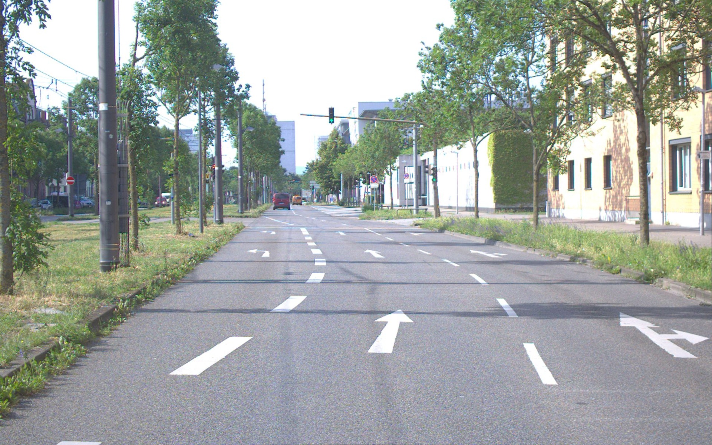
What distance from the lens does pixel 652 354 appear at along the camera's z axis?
13085 mm

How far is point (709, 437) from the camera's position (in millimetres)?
8553

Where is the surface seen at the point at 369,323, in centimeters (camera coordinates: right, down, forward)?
(19, 130, 1579)

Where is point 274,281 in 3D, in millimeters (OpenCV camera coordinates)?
(-1474, 1171, 23693)

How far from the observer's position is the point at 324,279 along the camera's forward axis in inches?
947

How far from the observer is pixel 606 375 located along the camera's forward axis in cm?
1137

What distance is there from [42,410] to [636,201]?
1922 inches

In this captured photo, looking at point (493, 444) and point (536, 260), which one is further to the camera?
point (536, 260)

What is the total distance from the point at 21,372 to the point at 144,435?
2.35 metres

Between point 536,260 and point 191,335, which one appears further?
point 536,260

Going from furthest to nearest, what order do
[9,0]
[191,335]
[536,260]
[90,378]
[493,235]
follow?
[493,235] > [536,260] > [9,0] > [191,335] > [90,378]

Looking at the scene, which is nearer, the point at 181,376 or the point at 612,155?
the point at 181,376

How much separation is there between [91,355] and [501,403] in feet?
14.3

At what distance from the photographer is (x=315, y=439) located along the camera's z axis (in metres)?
8.32

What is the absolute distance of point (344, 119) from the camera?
216 ft

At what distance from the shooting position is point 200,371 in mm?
11284

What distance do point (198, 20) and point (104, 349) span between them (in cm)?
1734

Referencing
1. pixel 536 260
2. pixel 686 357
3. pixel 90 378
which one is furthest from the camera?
pixel 536 260

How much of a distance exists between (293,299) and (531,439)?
36.9 ft

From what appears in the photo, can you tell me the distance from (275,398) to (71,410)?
1.58m

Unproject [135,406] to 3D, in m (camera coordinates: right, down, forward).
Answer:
(-1.63, 1.40, 9.47)

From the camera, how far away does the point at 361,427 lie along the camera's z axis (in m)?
8.64

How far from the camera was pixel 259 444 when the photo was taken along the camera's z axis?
8045 mm
